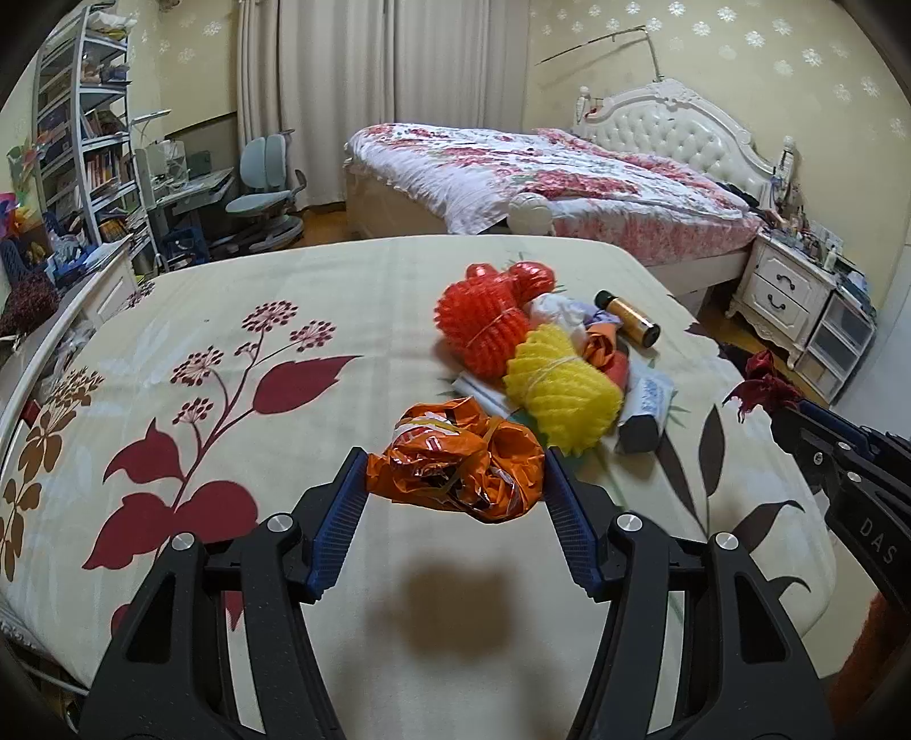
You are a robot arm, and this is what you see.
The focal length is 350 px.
Hey, how wide's the orange wrapper near 450,458?
4.7 cm
I want to know how far the orange wrapper near 450,458 is from the flowery table cloth near 229,391.
20.8 cm
the flowery table cloth near 229,391 or the orange wrapper near 450,458 nearer to camera
the orange wrapper
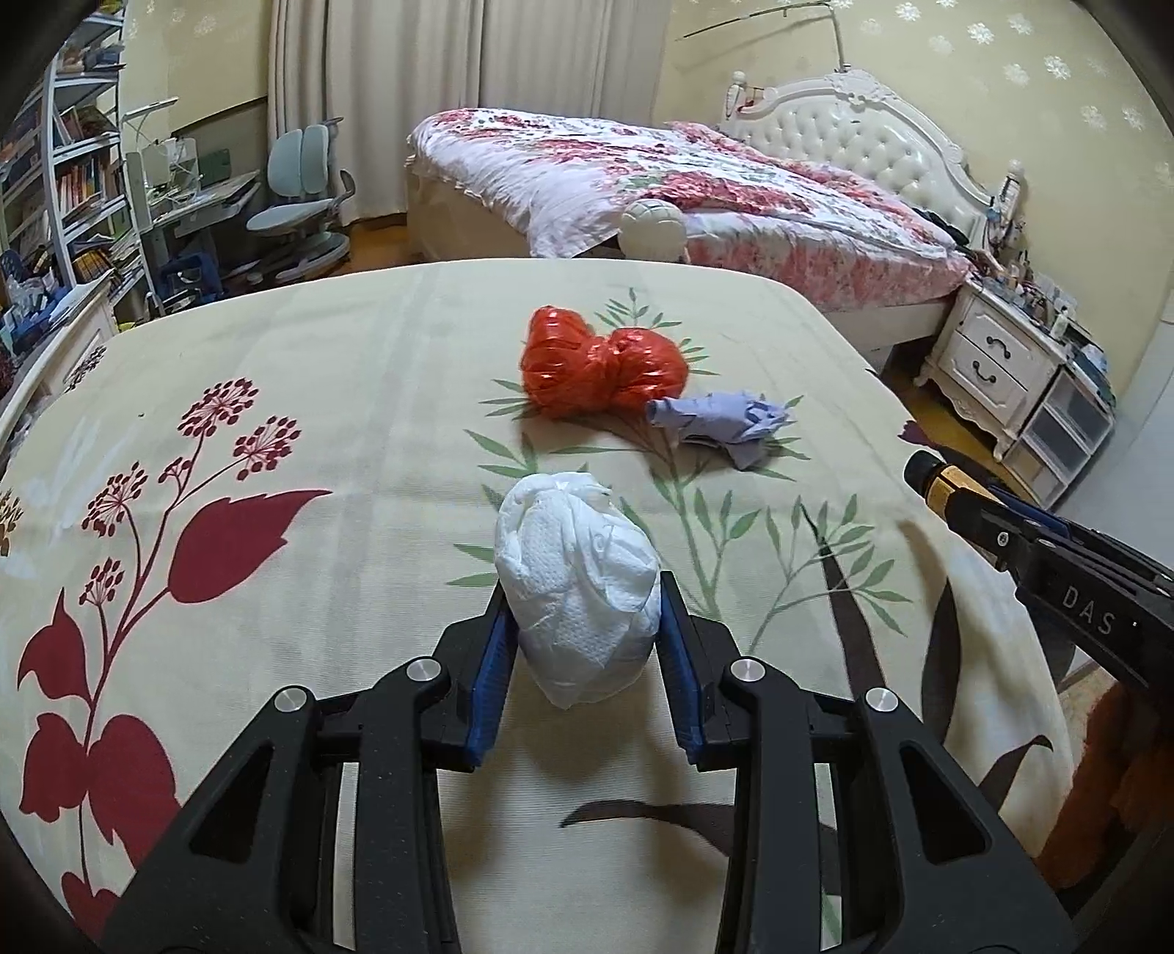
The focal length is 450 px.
Hey, how wide's the white tissue wad?
3.3 cm
I want to know how far the lilac cloth near 731,422 is from the white tissue wad near 577,568.
12.5 cm
the red bag or the white tissue wad nearer to camera
the white tissue wad
